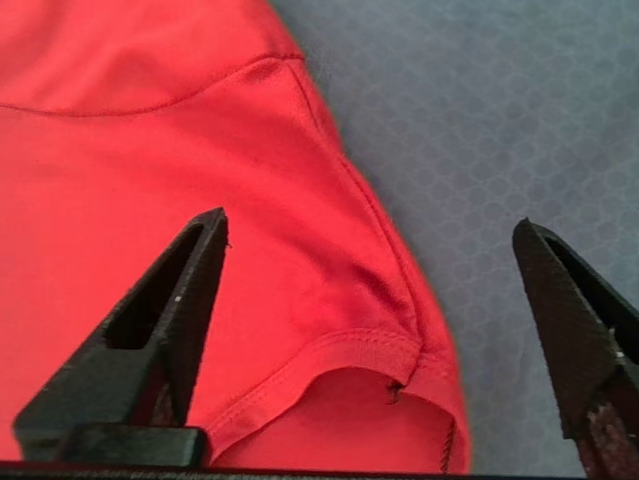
the garment near column 106, row 200 range from camera - 7.6 inches
point column 466, row 171 camera range - 5.8 inches
camera-to-point column 33, row 44 distance - 7.9 inches
camera-to-point column 638, row 48 distance - 5.3 inches
point-to-point distance the garment near column 106, row 200–point column 157, row 167 - 1.2 inches
estimated depth of point column 157, row 167 - 7.3 inches
